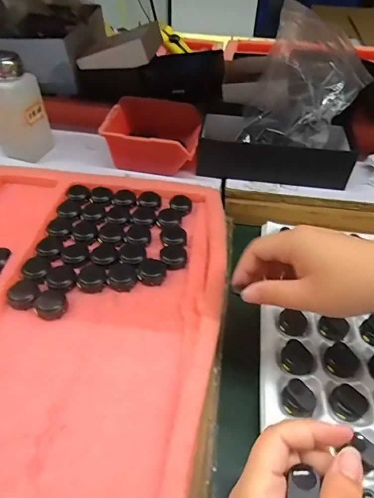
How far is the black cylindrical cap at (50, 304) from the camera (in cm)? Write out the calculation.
Endpoints: (33, 305), (67, 305)
Physical span ≈ 3.3 cm
Span in pixels = 67 − 33 = 34 px
Focal length ≈ 370 px
Depth = focal length × physical span ÷ span in pixels = 370 × 3.3 ÷ 34 = 35.9 cm
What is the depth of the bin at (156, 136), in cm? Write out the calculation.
Endpoints: (98, 131), (201, 131)
Physical span ≈ 14.5 cm
Span in pixels = 201 − 98 = 103 px
Depth = focal length × physical span ÷ span in pixels = 370 × 14.5 ÷ 103 = 52.1 cm
